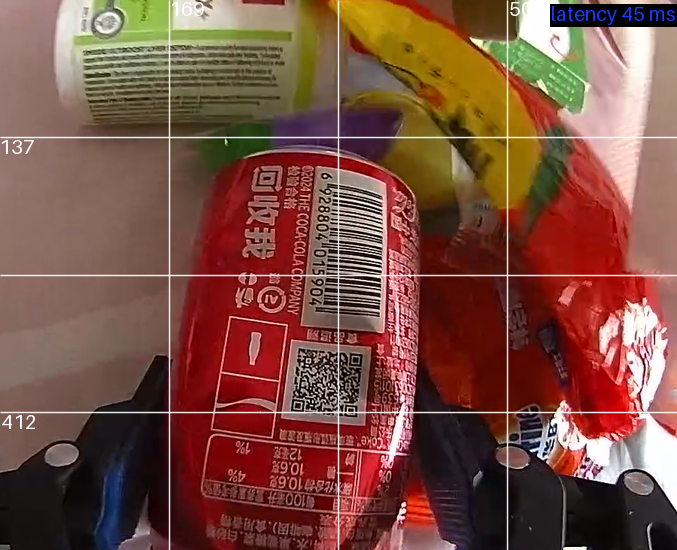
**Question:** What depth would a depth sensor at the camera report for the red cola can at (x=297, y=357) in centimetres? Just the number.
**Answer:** 8.4

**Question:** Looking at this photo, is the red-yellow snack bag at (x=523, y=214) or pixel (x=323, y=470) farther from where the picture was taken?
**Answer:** red-yellow snack bag at (x=523, y=214)

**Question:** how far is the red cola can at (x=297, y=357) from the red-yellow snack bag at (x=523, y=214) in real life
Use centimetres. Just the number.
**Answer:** 6.6

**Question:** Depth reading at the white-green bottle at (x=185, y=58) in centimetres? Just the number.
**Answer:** 11.4

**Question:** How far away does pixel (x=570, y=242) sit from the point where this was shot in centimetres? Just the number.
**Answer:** 11.1

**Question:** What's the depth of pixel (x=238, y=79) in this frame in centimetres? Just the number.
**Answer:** 12.3

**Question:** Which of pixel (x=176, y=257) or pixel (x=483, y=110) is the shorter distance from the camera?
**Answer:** pixel (x=483, y=110)

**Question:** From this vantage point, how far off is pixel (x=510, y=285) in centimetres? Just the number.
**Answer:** 11.4

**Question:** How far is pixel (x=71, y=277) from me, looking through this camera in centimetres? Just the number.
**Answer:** 12.1

